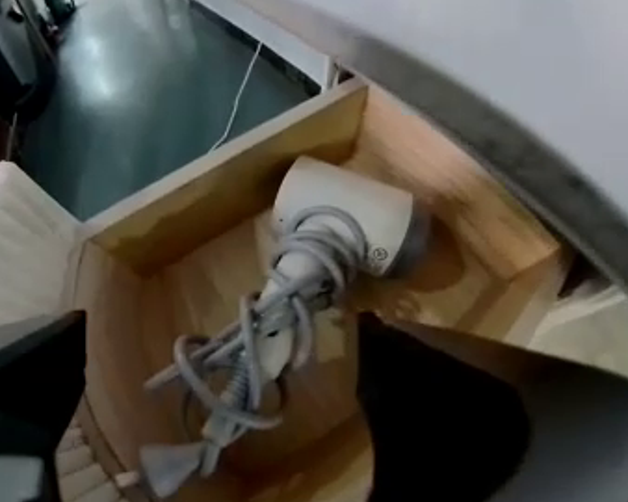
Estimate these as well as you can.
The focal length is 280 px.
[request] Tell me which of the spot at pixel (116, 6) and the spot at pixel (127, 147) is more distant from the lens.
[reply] the spot at pixel (116, 6)
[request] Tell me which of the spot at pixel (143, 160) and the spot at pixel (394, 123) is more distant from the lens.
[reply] the spot at pixel (143, 160)
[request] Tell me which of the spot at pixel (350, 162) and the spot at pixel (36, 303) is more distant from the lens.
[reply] the spot at pixel (350, 162)
